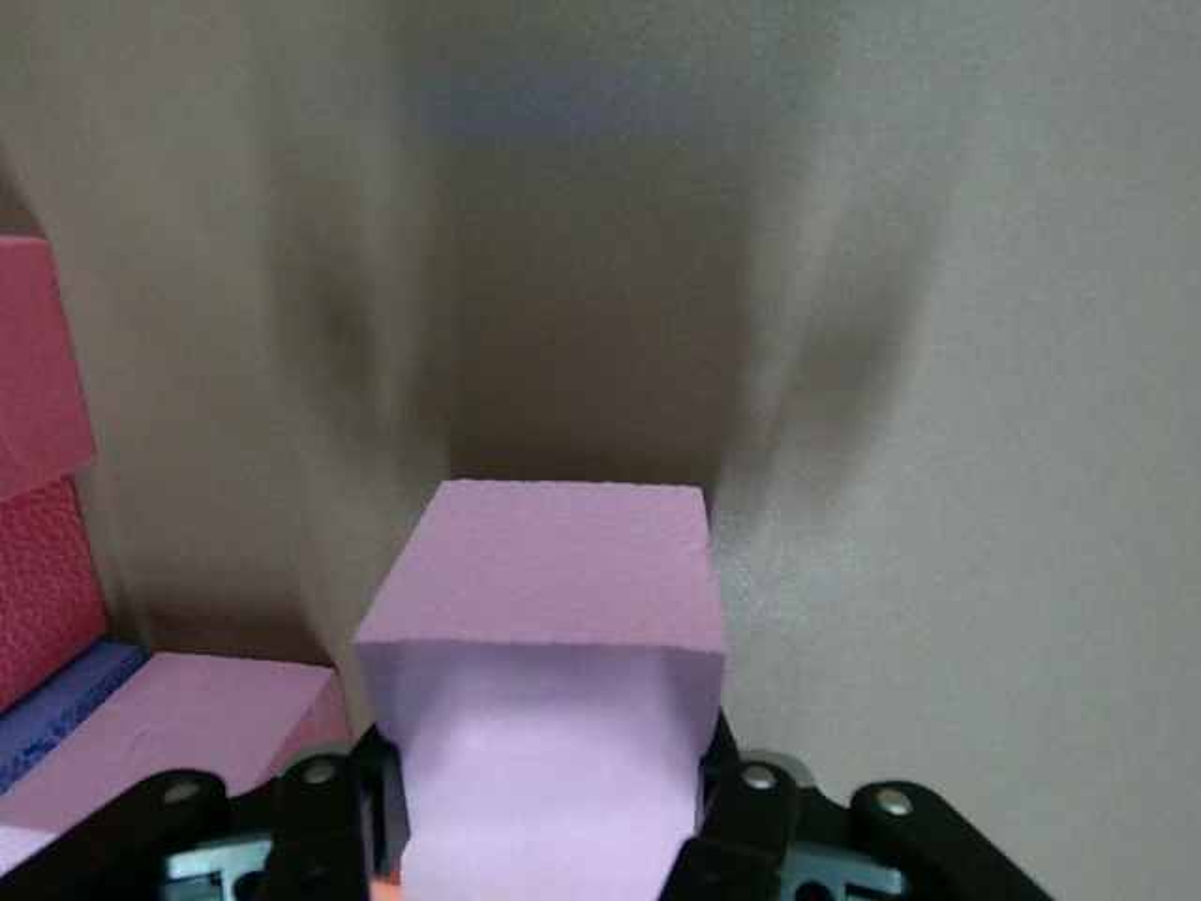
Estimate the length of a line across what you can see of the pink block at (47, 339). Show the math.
Physical size ≈ 5.9 cm
Edge pixels: (47, 244), (47, 481)
Apparent size = 481 - 244 = 237 px
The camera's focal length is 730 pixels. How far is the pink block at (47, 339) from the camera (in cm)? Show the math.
Depth = focal length × physical size / apparent size = 730 × 5.9 / 237 = 18.2 cm
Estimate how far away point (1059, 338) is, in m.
0.152
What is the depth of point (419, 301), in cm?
16.9
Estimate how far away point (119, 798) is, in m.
0.106
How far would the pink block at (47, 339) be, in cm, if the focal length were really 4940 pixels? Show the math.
Depth = focal length × physical size / apparent size = 4940 × 5.9 / 237 = 123.0 cm
